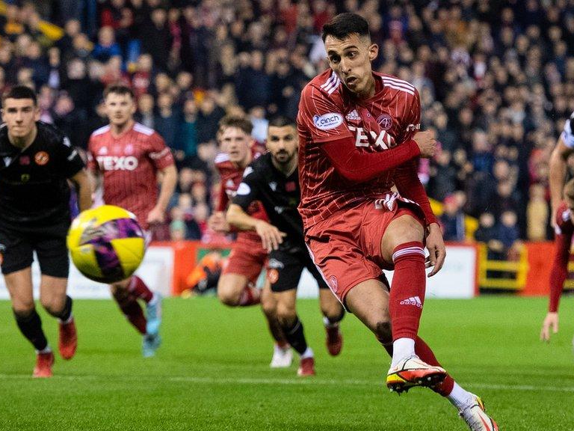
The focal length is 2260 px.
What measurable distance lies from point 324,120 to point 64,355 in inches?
347

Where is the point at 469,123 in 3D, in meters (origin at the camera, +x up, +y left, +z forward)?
(1.95, -3.86, 47.75)

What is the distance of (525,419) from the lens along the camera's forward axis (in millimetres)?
13794

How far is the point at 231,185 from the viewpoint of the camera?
22677mm

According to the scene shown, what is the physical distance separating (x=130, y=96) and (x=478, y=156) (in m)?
24.1

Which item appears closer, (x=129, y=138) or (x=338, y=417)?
(x=338, y=417)

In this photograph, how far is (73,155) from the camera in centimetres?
1870

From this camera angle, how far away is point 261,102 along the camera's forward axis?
43099 millimetres

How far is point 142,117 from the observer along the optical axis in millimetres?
38802

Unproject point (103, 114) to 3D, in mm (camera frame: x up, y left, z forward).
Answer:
(1666, 3040, 37494)

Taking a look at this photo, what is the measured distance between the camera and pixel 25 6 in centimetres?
4110

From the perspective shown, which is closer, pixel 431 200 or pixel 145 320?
pixel 145 320

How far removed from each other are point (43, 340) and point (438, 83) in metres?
31.2

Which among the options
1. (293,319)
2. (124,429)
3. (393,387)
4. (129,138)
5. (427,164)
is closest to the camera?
(393,387)

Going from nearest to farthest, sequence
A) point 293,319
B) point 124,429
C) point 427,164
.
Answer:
point 124,429, point 293,319, point 427,164

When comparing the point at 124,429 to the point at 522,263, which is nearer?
the point at 124,429

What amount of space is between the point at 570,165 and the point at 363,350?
23.2m

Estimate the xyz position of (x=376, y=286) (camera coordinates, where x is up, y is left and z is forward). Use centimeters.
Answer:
(-38, -47, 1193)

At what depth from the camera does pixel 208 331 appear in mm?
27946

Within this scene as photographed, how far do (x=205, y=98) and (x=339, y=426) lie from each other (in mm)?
29423

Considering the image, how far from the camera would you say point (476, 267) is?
44160 mm

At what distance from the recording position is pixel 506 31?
53.1 metres

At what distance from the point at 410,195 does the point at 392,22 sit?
123ft
